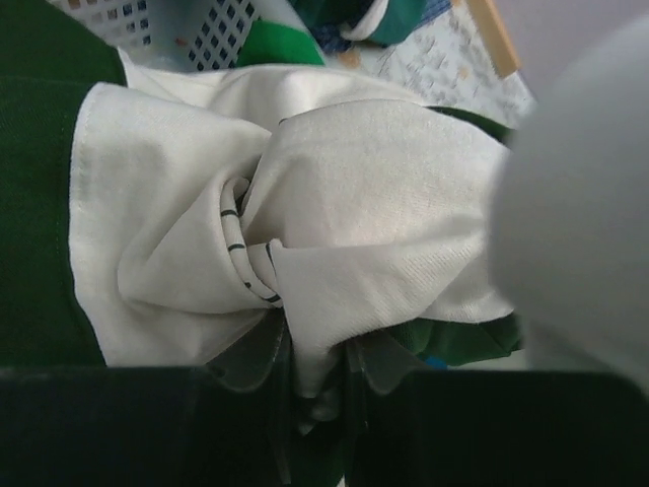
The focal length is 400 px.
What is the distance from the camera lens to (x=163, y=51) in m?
0.31

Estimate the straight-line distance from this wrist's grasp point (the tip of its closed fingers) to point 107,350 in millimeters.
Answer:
108

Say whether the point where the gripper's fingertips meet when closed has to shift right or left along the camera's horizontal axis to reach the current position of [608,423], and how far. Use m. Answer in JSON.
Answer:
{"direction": "right", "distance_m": 0.024}

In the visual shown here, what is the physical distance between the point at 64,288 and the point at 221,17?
0.20m

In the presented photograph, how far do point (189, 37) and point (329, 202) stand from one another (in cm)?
24.5

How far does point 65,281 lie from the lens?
0.18 metres

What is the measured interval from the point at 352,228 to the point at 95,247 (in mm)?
129

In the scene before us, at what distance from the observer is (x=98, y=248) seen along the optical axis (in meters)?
0.18

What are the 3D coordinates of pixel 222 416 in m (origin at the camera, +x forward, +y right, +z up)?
(0.044, -0.011, -0.019)

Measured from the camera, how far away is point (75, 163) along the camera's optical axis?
0.17 m

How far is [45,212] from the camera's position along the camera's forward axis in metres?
0.17

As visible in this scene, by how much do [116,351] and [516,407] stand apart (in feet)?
0.63

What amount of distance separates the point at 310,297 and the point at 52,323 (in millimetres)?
135

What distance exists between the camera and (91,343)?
0.18 meters

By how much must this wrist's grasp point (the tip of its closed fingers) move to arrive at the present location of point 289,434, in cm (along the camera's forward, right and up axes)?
(-6.3, -0.6, -2.2)

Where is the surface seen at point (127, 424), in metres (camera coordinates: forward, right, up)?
(0.031, -0.016, -0.014)

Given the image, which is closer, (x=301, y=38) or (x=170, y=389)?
(x=170, y=389)

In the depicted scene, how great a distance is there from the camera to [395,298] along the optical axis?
104mm

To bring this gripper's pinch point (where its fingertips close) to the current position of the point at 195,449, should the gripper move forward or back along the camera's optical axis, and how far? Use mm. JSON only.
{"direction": "back", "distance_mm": 112}

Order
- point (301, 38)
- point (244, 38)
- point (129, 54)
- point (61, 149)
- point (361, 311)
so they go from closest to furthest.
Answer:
point (361, 311)
point (61, 149)
point (301, 38)
point (244, 38)
point (129, 54)

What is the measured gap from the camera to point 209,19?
27.4cm

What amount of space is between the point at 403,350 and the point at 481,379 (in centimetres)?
5.6

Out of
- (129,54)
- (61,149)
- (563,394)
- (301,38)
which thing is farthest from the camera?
(129,54)

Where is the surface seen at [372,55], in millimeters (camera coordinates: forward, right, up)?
(413, 50, 201)

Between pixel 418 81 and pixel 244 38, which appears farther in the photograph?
pixel 418 81

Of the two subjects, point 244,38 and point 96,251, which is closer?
point 96,251

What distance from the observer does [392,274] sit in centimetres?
10.5
